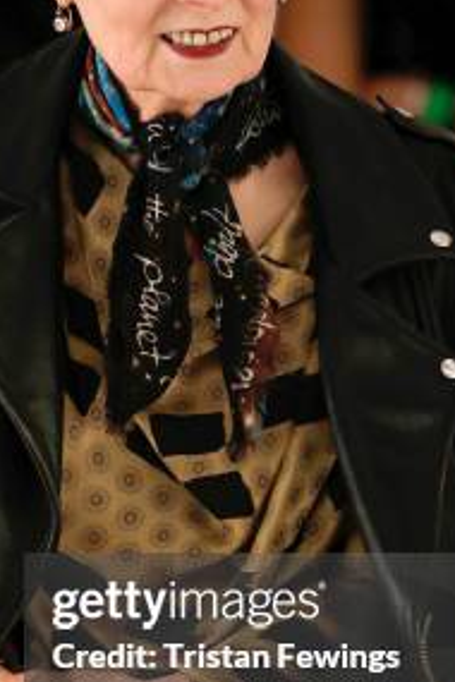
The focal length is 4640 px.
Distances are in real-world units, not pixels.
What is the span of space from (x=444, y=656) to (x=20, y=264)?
0.56m

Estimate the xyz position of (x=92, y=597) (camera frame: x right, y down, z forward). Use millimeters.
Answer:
(-127, 241, 4360)

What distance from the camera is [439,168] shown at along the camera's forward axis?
192 inches

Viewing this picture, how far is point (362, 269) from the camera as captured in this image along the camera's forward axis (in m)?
4.52

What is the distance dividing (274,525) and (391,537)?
0.12 meters

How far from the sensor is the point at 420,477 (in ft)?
14.6

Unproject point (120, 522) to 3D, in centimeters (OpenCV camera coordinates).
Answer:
(-10, 17, 442)

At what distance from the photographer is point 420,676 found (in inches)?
172

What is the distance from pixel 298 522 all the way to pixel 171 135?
1.32ft

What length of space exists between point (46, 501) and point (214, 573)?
0.57ft

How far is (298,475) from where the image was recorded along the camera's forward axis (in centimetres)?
447

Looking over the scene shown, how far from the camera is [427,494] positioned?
175 inches

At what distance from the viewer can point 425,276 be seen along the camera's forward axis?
4.67m

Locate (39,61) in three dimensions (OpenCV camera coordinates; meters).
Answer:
(-0.20, -0.29, 4.84)

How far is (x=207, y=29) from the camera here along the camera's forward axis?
4.41 meters

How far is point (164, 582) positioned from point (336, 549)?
206 millimetres

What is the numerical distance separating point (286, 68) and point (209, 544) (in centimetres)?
59

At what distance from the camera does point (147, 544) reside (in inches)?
173
